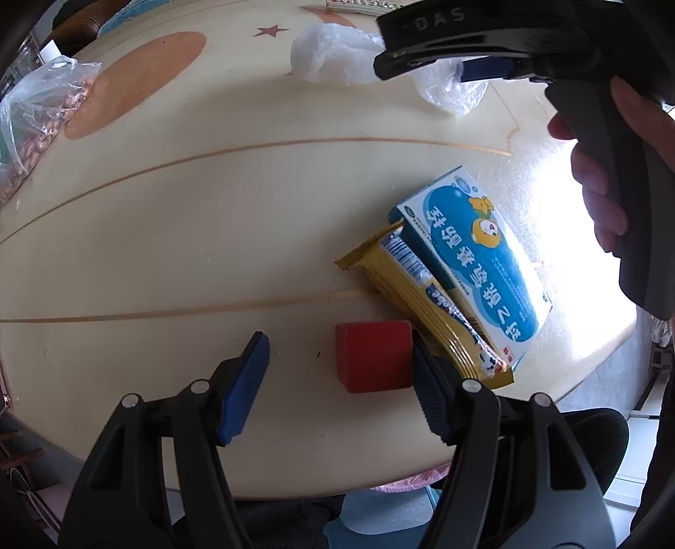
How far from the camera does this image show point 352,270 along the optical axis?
139mm

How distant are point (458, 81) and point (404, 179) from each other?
0.098m

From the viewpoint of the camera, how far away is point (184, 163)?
0.142 meters

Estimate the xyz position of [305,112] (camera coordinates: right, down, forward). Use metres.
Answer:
(-0.023, -0.113, 0.159)

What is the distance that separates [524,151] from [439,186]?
0.151 meters

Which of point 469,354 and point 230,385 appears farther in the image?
point 469,354

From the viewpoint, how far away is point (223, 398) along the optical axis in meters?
0.069

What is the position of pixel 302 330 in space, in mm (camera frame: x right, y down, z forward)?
(-18, 30, 129)

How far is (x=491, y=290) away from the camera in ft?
0.396

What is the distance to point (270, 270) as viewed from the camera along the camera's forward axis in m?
0.134

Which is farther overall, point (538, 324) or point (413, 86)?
point (413, 86)

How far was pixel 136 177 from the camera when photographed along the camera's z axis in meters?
0.136

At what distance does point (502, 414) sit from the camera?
6.3cm

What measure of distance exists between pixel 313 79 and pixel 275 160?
0.071m

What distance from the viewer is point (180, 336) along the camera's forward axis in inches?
4.74

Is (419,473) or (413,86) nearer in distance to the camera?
(419,473)

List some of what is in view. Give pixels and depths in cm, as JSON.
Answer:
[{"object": "red block", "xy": [372, 357], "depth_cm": 9.9}]

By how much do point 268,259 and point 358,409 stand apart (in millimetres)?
93
